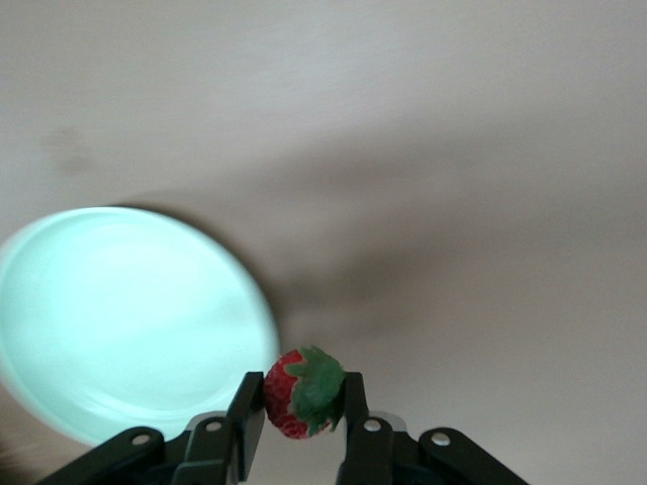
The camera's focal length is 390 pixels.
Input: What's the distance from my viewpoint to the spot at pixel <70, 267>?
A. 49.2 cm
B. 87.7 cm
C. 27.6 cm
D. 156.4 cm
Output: C
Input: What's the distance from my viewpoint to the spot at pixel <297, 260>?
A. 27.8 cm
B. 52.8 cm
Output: A
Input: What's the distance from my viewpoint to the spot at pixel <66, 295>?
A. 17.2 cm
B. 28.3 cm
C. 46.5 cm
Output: B
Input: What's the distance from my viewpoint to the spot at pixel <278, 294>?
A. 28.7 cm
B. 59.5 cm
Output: A
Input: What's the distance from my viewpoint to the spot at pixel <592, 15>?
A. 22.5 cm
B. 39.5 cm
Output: A
